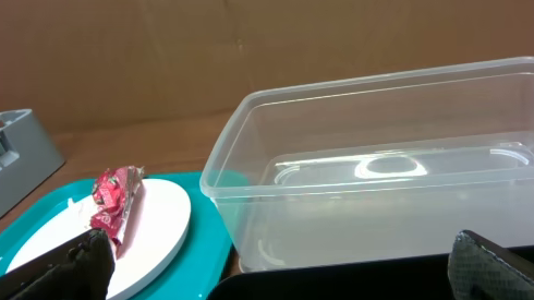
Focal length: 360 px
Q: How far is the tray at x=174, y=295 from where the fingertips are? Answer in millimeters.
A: 264 mm
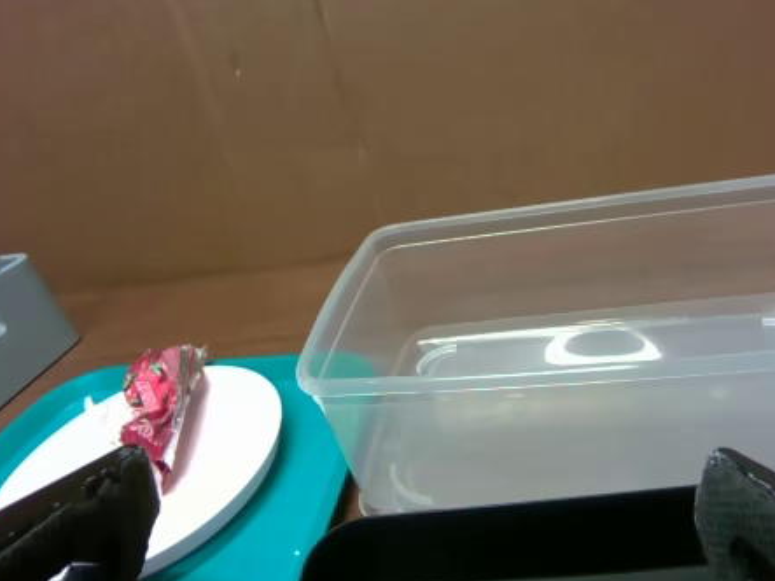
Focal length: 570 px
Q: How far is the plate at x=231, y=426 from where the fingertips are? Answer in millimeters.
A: 340 mm
